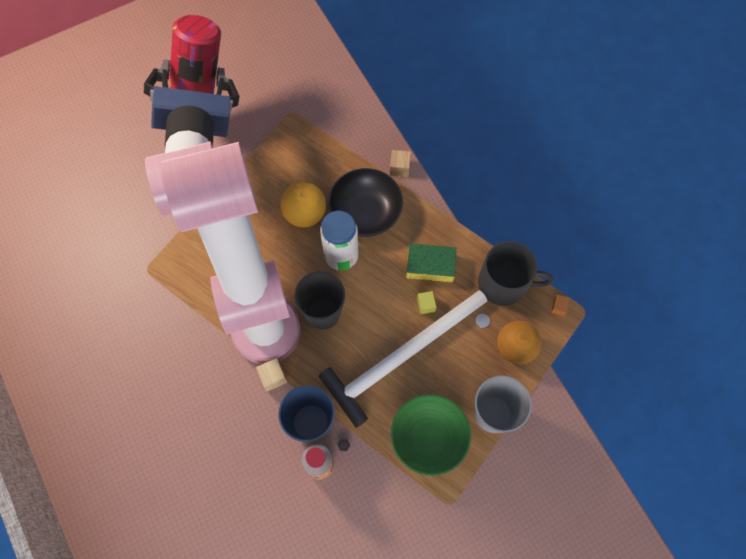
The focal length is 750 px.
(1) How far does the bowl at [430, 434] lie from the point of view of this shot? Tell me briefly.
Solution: 1.28 metres.
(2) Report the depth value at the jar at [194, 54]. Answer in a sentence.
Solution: The camera is 1.26 metres from the jar at [194, 54].
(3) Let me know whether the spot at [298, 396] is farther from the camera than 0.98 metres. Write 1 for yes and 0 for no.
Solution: 1
